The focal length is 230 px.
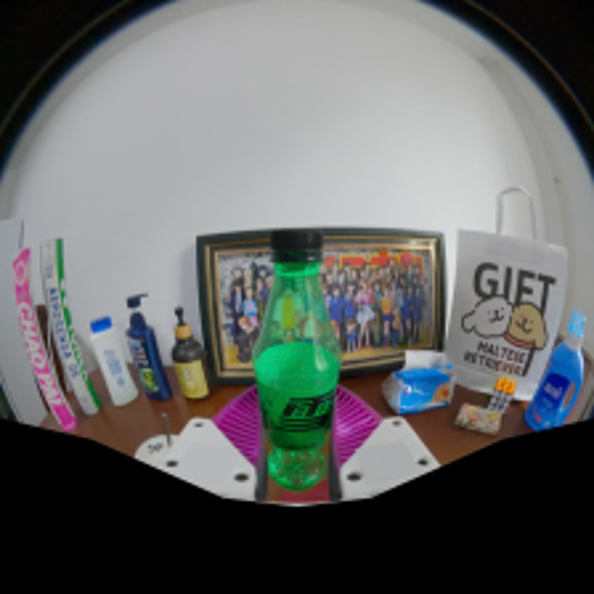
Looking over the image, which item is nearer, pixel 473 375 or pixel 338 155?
pixel 473 375

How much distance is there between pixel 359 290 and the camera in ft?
1.728

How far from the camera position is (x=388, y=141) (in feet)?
1.686

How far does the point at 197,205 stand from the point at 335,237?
1.141ft

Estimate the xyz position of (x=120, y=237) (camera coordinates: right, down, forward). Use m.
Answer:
(-0.504, -0.168, 0.500)

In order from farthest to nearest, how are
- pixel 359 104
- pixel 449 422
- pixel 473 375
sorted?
pixel 359 104
pixel 473 375
pixel 449 422

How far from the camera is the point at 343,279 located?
52.3 cm

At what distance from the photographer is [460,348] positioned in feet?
1.386

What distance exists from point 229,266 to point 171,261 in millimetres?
175

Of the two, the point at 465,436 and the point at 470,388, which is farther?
the point at 470,388

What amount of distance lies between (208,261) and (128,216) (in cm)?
31.4

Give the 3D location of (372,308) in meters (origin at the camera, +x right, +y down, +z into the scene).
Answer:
(0.178, 0.030, 0.530)

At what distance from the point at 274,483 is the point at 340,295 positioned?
0.408 m

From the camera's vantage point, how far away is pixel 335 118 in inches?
19.30

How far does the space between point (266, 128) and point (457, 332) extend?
684 mm

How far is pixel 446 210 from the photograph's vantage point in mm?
567

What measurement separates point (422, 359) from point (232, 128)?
2.304ft

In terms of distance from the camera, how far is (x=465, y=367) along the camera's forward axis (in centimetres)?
41.0

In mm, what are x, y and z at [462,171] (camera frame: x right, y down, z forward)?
(564, -427, 542)

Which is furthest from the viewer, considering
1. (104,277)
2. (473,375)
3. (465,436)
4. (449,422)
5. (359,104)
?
(104,277)

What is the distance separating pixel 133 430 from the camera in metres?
0.310

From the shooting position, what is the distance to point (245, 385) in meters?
0.512

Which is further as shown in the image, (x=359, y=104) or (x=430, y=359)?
(x=359, y=104)
